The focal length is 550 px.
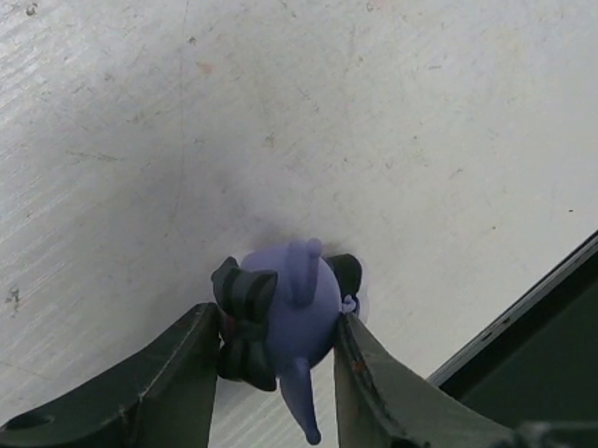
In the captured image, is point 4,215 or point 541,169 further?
point 541,169

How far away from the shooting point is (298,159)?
164 millimetres

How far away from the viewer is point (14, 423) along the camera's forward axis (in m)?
0.071

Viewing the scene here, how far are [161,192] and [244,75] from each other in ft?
0.130

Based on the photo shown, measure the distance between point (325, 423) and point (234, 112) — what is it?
10.9cm

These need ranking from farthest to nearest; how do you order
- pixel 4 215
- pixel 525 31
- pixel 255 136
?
pixel 525 31, pixel 255 136, pixel 4 215

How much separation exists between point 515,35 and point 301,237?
9.9 cm

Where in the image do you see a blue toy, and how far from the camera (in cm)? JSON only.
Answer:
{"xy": [290, 289], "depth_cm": 13.3}

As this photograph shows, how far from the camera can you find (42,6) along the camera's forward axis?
132 millimetres

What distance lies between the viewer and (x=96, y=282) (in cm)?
14.8

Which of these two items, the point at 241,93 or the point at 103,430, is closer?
the point at 103,430

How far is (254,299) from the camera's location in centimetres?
13.1

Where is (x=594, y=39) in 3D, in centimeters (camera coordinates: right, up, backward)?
(10.5, 6.5, -19.7)

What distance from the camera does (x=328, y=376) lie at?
182 millimetres

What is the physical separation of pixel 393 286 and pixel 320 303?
5.9 centimetres

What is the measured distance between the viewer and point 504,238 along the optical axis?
0.200 meters

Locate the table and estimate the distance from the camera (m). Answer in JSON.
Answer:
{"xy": [132, 87], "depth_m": 0.143}

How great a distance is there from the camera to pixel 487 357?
21.0 cm

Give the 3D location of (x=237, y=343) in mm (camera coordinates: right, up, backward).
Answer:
(-16, -30, -137)
